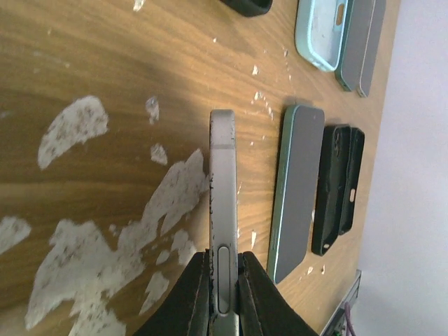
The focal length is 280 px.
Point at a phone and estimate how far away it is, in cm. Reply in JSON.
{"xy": [304, 122], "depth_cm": 21.3}
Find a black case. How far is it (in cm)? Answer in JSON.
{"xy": [343, 143], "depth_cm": 34.8}
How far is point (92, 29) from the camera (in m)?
0.085
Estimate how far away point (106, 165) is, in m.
0.096
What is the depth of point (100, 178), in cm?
9.5
